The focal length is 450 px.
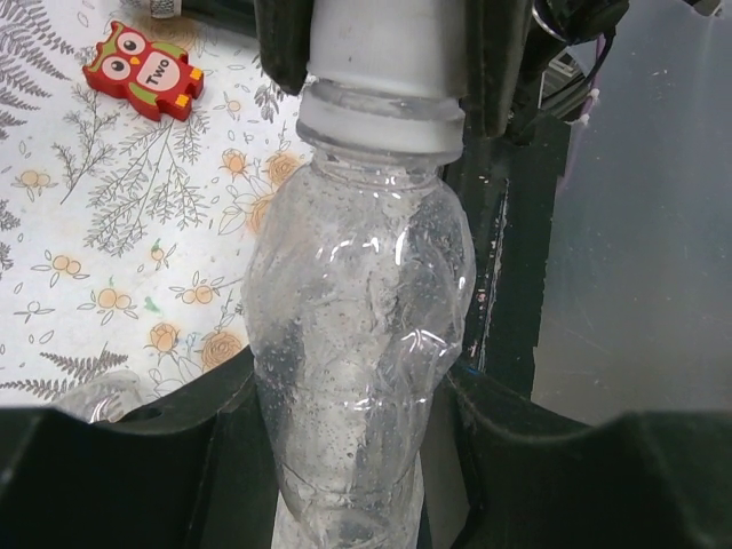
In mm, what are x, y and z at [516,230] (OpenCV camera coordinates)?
(149, -45, 419)

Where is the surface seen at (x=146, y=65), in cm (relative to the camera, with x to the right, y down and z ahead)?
(-14.9, -15.1, 31.6)

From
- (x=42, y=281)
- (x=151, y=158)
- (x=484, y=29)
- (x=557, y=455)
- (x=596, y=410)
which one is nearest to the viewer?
(x=557, y=455)

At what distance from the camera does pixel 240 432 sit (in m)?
0.085

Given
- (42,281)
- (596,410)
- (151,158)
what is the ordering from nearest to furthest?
(42,281), (151,158), (596,410)

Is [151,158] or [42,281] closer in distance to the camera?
[42,281]

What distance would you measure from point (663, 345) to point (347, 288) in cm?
49.5

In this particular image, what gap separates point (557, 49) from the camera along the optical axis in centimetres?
41.4

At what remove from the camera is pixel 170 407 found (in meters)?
0.078

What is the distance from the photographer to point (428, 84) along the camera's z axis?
7.3 cm

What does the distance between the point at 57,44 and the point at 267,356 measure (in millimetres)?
353

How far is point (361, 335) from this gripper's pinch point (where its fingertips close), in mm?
68

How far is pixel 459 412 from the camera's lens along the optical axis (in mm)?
83

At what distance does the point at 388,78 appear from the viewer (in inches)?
2.81

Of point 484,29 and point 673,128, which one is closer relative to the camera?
point 484,29

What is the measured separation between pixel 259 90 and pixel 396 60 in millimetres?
325

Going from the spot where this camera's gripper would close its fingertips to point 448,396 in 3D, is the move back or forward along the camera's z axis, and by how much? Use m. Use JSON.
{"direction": "back", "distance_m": 0.058}

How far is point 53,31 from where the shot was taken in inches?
12.48

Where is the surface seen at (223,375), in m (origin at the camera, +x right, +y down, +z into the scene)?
(-0.029, 0.021, 0.097)

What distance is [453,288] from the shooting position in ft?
0.293

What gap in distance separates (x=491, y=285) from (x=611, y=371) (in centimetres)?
15.1

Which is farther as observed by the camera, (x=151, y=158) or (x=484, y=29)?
(x=151, y=158)

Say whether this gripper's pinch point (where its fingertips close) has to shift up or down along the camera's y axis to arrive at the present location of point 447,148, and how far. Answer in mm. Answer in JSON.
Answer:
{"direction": "up", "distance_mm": 41}

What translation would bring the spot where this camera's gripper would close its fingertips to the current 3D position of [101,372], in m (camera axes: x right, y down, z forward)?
(-0.162, 0.042, 0.135)

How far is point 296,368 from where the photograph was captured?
0.085 meters

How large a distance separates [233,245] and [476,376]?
26.3 cm

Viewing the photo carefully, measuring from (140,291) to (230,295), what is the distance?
5.9 centimetres
